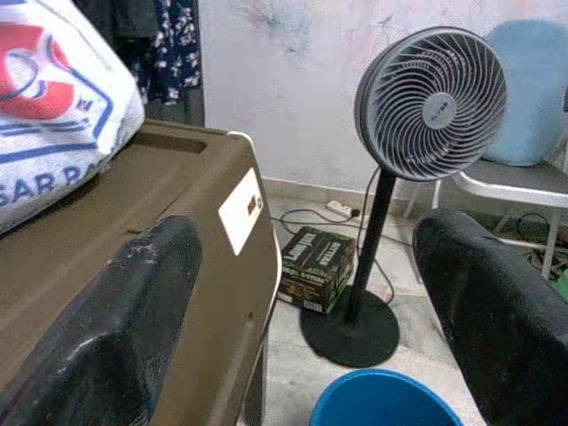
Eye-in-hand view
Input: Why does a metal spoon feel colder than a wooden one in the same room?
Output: Metal conducts heat away from your hand faster than wood does.
Input: Give me the direct distance from the dark green carton at (317, 269) to the brown tabletop at (142, 191). Report lengths in centimeters.
Output: 77.3 cm
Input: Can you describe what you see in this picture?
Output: A black pedestal fan stands on a pale floor beside a dark printed box, with a brown piece of furniture holding a white bag on the left, a blue bucket in front and a chair on the right.
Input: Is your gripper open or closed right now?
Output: Open
Input: distance camera the dark green carton at (317, 269)
Report lengths in centimeters.
Output: 102.1 cm
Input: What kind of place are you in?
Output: A room inside a home
